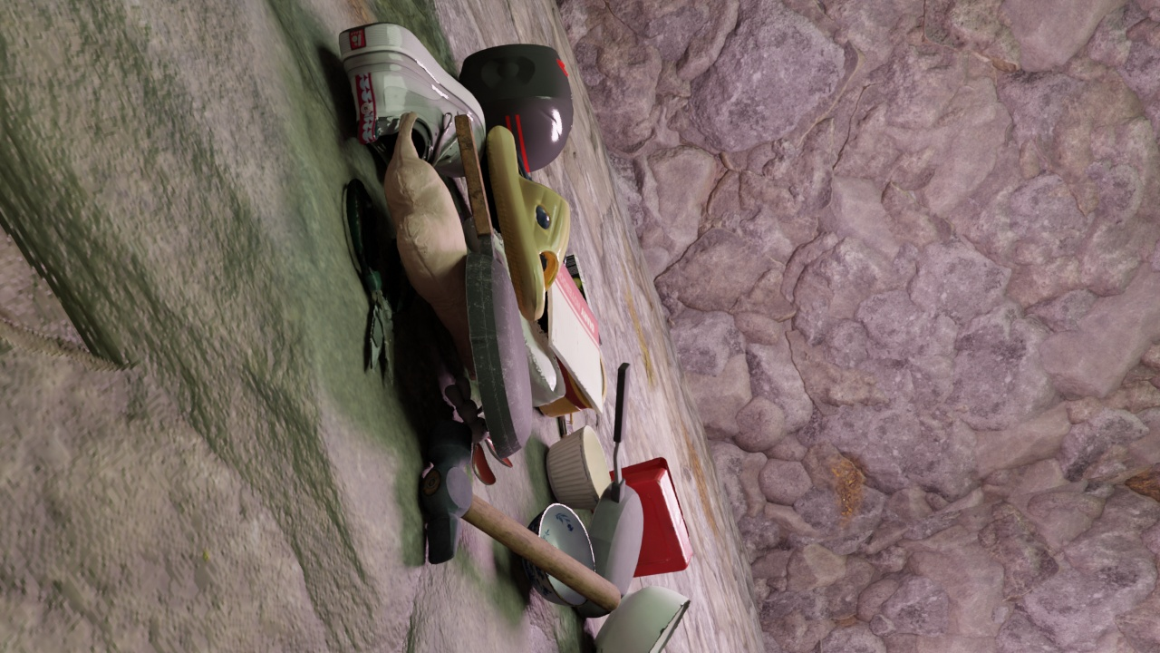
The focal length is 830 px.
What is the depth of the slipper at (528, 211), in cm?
96.0
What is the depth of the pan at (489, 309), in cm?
82.1
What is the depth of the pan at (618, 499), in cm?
105.3
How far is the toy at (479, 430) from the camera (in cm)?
85.9
